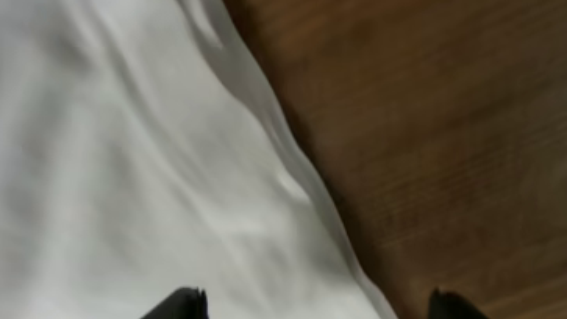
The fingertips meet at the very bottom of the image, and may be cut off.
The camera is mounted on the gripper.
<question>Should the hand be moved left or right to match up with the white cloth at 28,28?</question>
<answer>Left.</answer>
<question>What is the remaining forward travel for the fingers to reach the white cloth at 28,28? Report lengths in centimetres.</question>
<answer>About 4.5cm.</answer>
